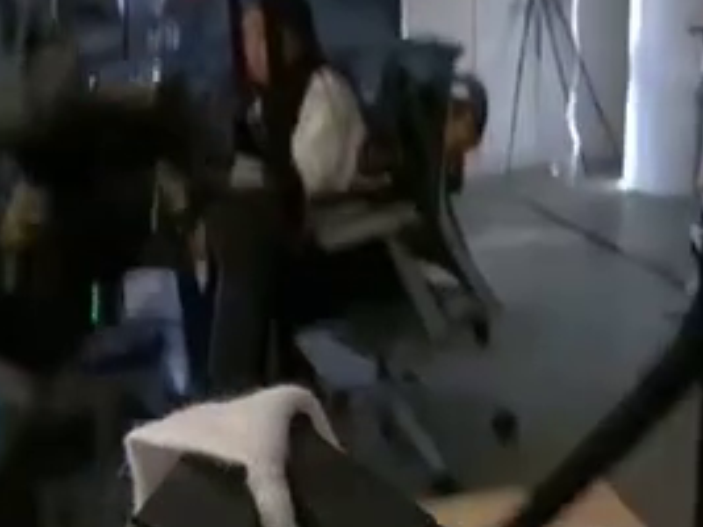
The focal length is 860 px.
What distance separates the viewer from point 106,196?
396 millimetres

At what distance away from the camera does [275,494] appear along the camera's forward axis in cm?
8.3

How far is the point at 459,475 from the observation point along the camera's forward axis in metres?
2.310

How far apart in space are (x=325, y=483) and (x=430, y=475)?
2280 mm

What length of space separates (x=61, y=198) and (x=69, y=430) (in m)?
0.105

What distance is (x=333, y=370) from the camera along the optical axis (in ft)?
8.847

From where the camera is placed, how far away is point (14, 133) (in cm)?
34.4

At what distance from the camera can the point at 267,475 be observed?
8.5 centimetres

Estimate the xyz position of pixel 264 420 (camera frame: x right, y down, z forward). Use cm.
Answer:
(-1.0, 1.8, 10.0)

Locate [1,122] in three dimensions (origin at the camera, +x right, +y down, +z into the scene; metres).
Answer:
(-0.148, -0.061, 0.345)

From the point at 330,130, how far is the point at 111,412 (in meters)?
1.746

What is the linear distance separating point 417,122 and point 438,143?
0.233 ft

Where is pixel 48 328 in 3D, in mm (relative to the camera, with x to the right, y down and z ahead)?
(-137, 29, 371)

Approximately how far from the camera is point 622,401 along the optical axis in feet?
2.142

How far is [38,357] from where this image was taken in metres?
0.370

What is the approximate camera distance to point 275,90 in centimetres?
209.6

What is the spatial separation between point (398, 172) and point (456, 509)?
1.332 m
